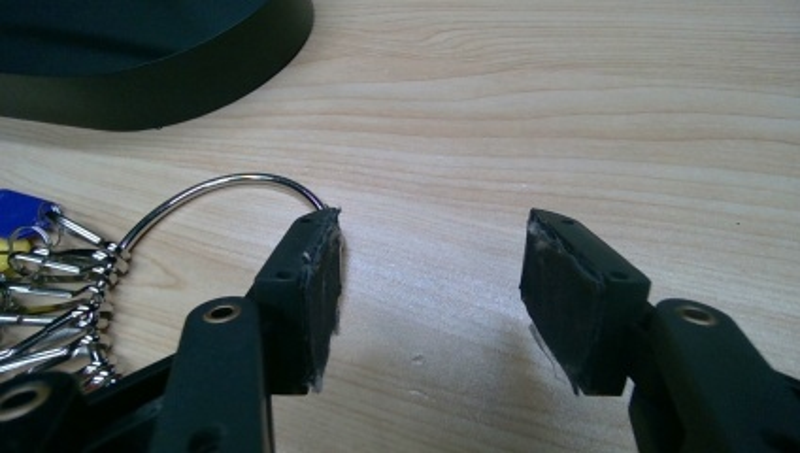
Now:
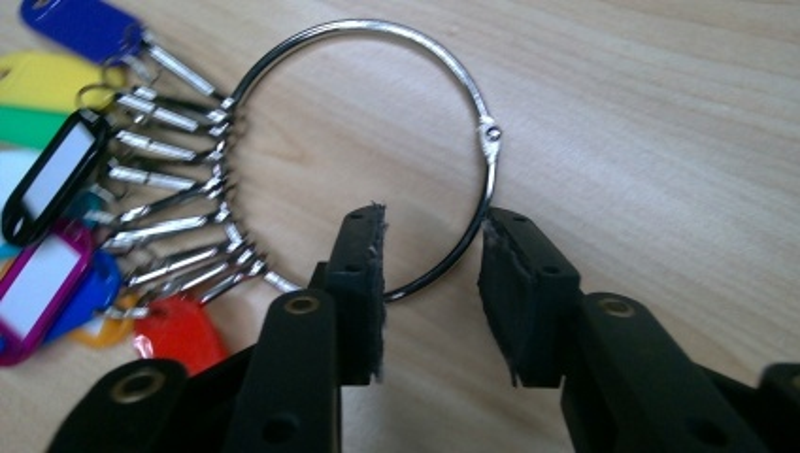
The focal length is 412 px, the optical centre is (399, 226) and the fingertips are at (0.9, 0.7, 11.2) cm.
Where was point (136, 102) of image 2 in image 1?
[29, 259]
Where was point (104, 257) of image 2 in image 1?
out of view
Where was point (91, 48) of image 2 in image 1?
[5, 227]
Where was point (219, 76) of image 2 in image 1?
[114, 233]
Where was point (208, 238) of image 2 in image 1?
[71, 369]
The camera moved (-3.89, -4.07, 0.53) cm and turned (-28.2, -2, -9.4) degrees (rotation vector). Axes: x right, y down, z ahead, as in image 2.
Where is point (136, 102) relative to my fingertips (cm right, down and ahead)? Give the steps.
Same point in image 1: (29, 259)
Lens distortion: small
With the camera's turn undone = (29, 259) rotated by (28.2, 2, 9.4) degrees = (27, -20)
Disparity in y = -20 - 102 = -122 px
Pixels from centre = -20 - 226 = -246 px
Depth = (focal length * move down - pixels from centre * move ahead) / disparity = (412 * (-4.07) - (-246) * 0.53) / (-122) = (-1676.84 - (-130.38)) / (-122) = -1546.46 / (-122) = 12.7 cm
Right of the camera = (x - centre x) * depth / focal length = (136 - 399) * 12.7 / 412 = -8.1 cm
Down from the camera = (y - centre y) * depth / focal length = (102 - 226) * 12.7 / 412 = -3.8 cm
From the fingertips = (right, down, depth) - fingertips = (-8.1, -3.8, 12.7) - (0.9, 0.7, 11.2) = (-9.0, -4.5, 1.5) cm
If I closed now, would that point be between the fingertips? no
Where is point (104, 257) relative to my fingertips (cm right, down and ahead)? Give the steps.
Same point in image 1: out of view, so can't triangulate
Estimated depth: about 12.2 cm
Right of the camera = (x - centre x) * depth / focal length = (104 - 399) * 12.2 / 412 = -8.7 cm
Down from the camera = (y - centre y) * depth / focal length = (257 - 226) * 12.2 / 412 = 0.9 cm
From the fingertips = (right, down, depth) - fingertips = (-8.7, 0.9, 12.2) - (0.9, 0.7, 11.2) = (-9.6, 0.2, 1.0) cm
If I closed now, would that point be between the fingertips? no
